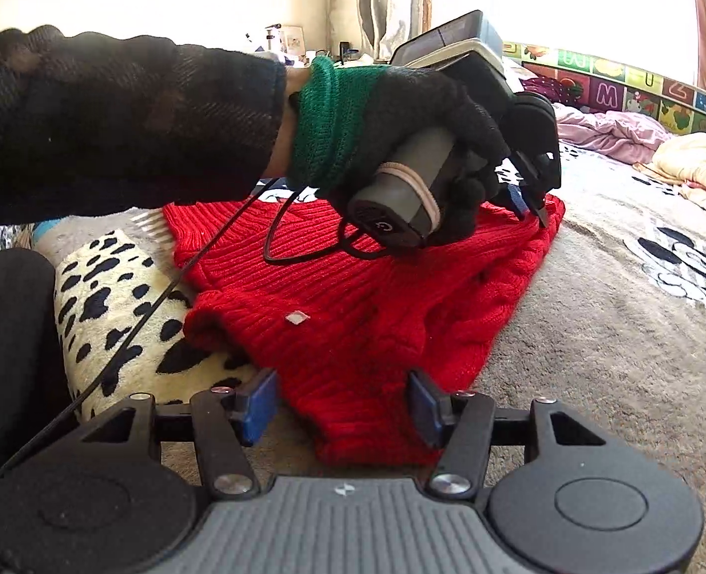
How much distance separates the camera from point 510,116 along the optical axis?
0.208m

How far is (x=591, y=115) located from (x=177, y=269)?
1.444m

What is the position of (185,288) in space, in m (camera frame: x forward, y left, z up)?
(0.256, 0.124, -0.001)

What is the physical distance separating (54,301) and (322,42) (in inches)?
95.19

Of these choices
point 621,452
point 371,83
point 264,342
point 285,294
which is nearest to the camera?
point 621,452

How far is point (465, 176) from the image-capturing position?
0.186 m

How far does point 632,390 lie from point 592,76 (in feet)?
5.589

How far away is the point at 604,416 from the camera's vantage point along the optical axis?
155mm

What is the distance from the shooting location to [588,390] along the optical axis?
0.172 meters

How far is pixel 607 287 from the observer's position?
269 mm

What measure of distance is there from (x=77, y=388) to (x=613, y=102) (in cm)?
190.9

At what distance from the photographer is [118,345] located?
20.7 cm

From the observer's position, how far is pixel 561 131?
3.521 ft

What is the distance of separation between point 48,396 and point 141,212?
0.262 m

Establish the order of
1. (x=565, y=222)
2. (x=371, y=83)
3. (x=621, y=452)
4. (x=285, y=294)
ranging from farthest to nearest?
(x=565, y=222), (x=285, y=294), (x=371, y=83), (x=621, y=452)

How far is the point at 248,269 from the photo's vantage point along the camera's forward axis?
25.4 cm

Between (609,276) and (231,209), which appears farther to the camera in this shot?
(231,209)

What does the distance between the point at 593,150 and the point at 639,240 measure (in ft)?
2.944

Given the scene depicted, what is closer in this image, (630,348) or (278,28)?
(630,348)

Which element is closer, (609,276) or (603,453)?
(603,453)

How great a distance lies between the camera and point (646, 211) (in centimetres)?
46.7

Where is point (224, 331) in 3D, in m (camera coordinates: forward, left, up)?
(0.202, 0.073, -0.025)

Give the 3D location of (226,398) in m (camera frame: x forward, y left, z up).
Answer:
(0.091, 0.033, -0.029)
